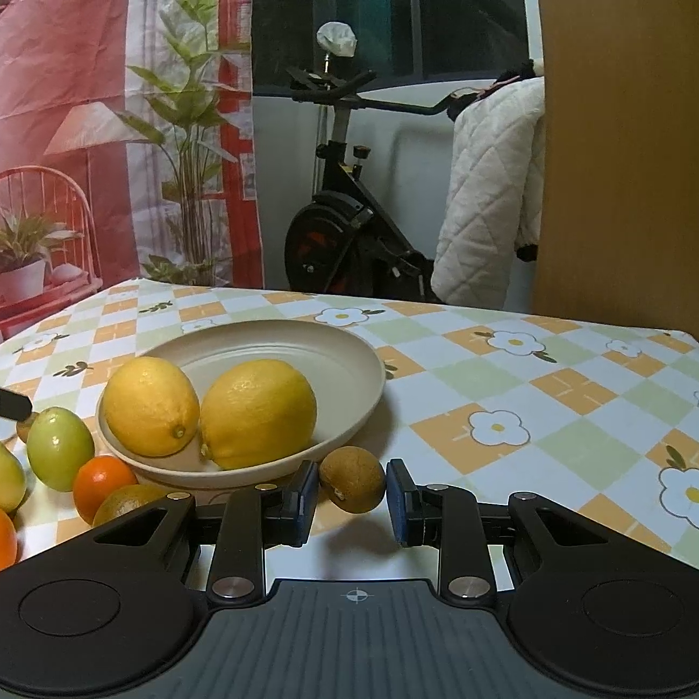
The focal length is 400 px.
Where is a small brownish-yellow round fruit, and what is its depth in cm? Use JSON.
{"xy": [350, 471], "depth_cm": 13.3}
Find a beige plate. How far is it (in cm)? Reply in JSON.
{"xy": [344, 372], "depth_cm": 29.3}
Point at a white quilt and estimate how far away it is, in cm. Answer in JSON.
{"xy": [497, 163], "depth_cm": 63.2}
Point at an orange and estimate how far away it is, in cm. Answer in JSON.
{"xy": [100, 476], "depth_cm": 16.4}
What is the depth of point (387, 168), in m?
1.370
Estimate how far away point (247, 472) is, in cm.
17.7
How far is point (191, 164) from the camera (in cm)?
93.0
